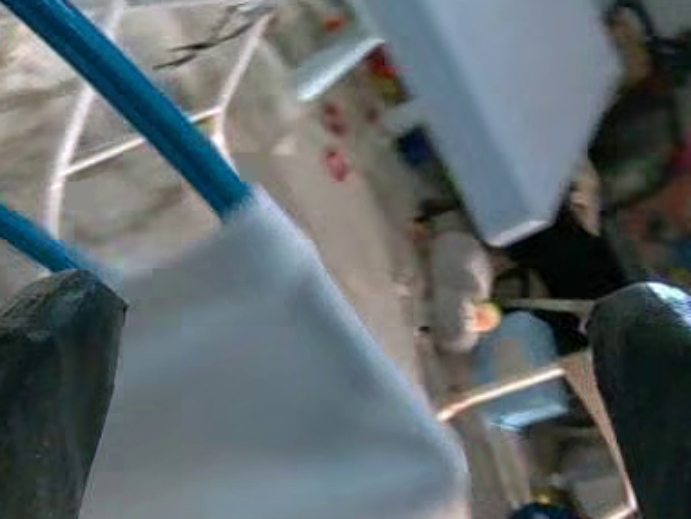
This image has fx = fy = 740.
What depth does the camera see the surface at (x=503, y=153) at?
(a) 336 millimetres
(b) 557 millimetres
b
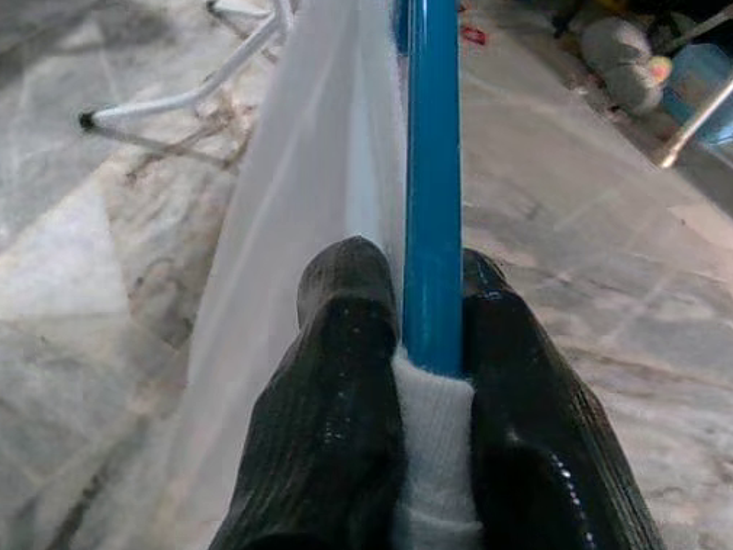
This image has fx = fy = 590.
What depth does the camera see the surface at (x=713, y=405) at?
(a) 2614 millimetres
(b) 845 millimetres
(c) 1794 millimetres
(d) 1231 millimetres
d
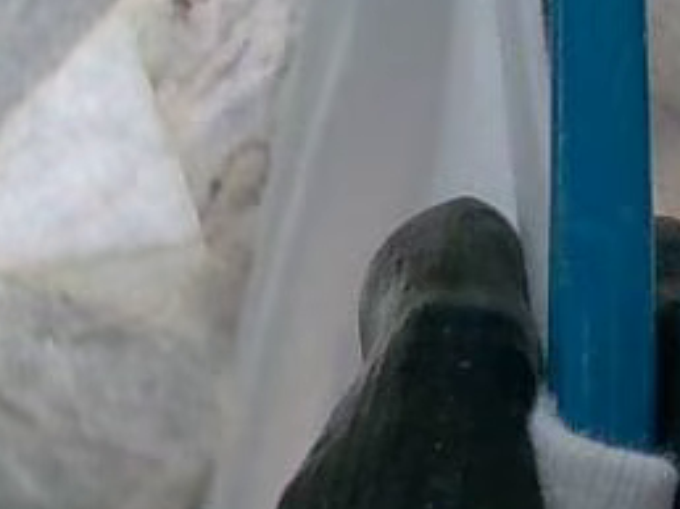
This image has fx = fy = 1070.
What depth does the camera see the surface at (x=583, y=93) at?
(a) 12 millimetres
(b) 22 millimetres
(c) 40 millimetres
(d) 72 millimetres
d
